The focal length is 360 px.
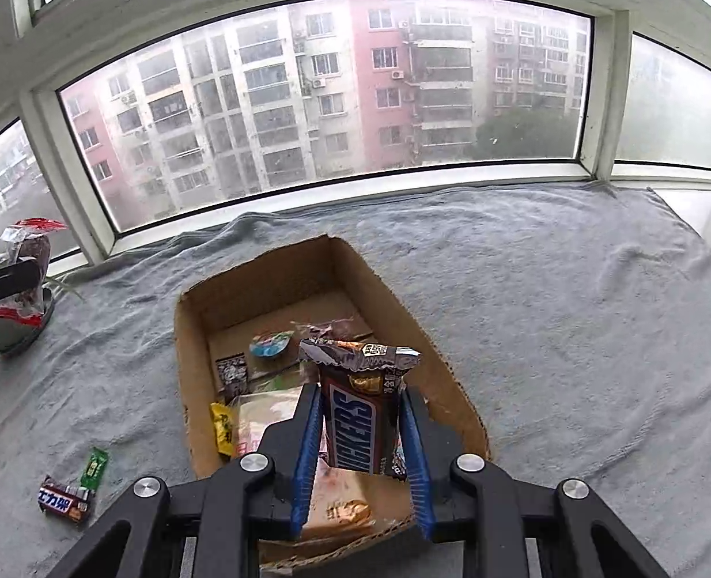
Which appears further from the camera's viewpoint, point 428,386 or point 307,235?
point 307,235

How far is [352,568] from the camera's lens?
0.179m

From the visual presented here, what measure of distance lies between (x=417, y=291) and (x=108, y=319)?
0.395 meters

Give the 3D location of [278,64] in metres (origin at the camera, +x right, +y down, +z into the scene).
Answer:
(-0.103, -0.301, 0.400)

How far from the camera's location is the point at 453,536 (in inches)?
2.40

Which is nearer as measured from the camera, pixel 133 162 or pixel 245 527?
pixel 245 527

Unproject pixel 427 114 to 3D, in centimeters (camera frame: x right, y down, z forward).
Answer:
(10.6, -25.9, 47.4)

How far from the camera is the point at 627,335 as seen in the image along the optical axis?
0.283 m

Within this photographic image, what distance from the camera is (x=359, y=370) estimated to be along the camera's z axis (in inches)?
4.28

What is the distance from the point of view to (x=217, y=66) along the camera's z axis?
38.3cm

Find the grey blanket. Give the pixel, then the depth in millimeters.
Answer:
(585, 345), 284 millimeters

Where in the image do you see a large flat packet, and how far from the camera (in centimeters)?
[337, 506], 17.4 centimeters

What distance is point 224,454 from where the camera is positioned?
22.9 centimetres

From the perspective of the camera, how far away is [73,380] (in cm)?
31.9

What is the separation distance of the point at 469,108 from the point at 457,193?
0.455ft

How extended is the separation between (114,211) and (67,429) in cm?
36.8

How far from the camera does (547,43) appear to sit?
0.396 meters

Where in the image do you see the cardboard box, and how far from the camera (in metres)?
(401,310), 0.263 metres

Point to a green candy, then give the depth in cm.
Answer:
[95,466], 23.5 cm

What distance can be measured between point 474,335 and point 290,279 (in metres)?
0.187

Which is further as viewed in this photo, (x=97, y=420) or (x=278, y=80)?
(x=278, y=80)
